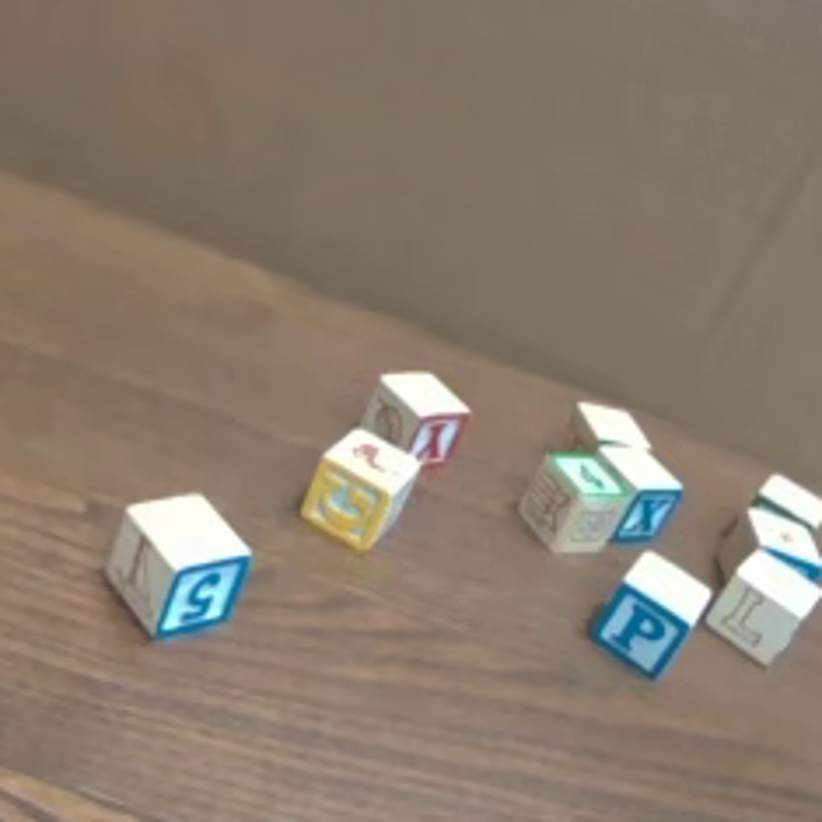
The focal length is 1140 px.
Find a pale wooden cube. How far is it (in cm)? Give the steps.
Pixel: (180, 564)
Edge pixels: (131, 507), (223, 622)
Apparent size = sqrt((223 - 131)^2 + (622 - 507)^2) = 147 px
Actual size ≈ 4.7 cm
Depth = focal length * actual size / apparent size = 1140 * 4.7 / 147 = 36.4 cm
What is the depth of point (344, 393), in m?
0.531
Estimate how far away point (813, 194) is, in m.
0.577
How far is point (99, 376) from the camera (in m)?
0.468
